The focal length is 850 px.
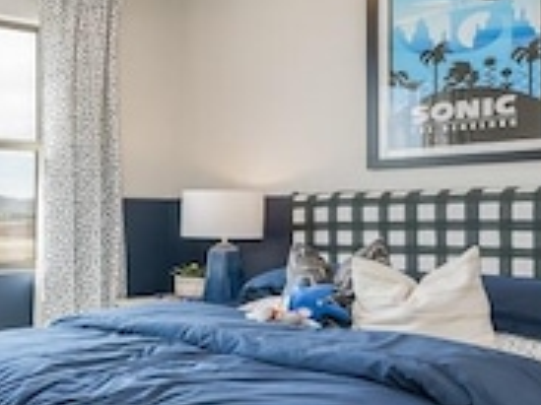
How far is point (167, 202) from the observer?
5.31m

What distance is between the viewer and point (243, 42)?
502 centimetres

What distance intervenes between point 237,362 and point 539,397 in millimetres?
767

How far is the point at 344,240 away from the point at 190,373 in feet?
7.20

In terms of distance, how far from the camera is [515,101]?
3962 millimetres

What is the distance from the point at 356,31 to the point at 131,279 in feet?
6.17

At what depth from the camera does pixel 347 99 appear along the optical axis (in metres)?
4.53

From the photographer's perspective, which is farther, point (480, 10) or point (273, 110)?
point (273, 110)

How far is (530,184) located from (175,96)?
2242mm

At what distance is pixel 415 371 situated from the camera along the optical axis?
2174mm

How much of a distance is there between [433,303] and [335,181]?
1.36 meters

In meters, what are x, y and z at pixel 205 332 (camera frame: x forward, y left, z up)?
(2.80, 0.22, -0.43)

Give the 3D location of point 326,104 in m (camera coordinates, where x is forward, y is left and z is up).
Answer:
(4.62, -0.25, 0.49)

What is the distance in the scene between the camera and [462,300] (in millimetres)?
3327

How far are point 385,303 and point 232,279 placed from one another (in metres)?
1.25

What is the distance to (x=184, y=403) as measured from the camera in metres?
1.99

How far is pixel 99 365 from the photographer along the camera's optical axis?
7.87 feet

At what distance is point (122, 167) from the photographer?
4982 mm

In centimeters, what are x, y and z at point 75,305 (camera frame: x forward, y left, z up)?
(455, 108, -57)
